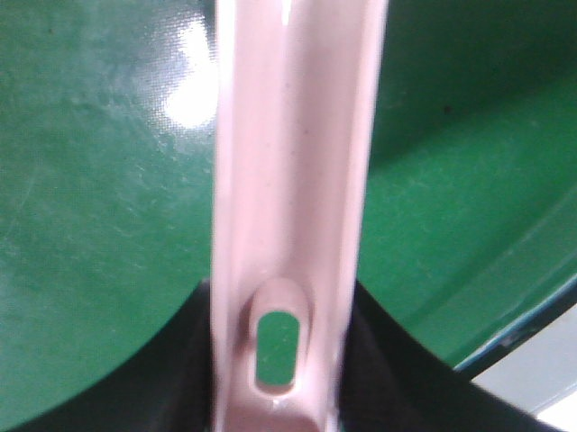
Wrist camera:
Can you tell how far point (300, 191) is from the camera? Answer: 11.3 cm.
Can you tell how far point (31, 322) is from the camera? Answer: 24.8 cm.
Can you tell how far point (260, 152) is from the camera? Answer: 11.1 cm.
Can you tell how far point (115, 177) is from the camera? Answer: 19.0 cm.
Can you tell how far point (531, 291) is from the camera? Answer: 19.9 cm.
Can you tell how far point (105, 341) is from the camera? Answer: 25.0 cm.
